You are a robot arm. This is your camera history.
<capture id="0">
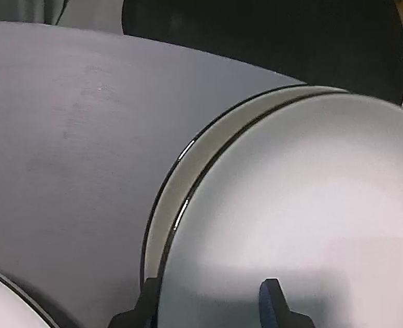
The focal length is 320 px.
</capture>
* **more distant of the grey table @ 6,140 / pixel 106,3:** Pixel 106,3.
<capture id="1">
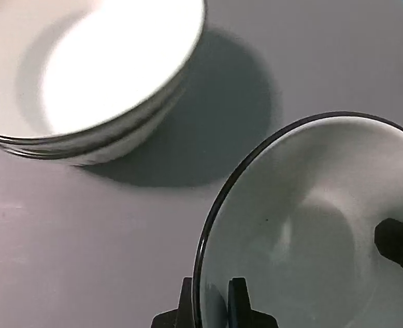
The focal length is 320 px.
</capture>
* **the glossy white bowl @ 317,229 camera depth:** 13.4 centimetres.
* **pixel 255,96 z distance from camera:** 19.3 centimetres.
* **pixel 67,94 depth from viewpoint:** 15.8 centimetres.
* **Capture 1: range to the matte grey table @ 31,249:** 15.7 centimetres.
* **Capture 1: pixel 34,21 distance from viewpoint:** 14.8 centimetres.
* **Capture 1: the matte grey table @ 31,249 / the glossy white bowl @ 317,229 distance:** 15.1 centimetres.
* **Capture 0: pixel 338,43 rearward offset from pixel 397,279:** 31.0 centimetres.
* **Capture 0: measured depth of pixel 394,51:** 45.6 centimetres.
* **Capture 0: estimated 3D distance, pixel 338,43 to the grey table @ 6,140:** 46.6 centimetres.
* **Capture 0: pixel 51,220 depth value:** 14.3 centimetres.
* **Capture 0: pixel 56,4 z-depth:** 80.3 centimetres.
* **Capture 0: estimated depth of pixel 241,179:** 11.5 centimetres.
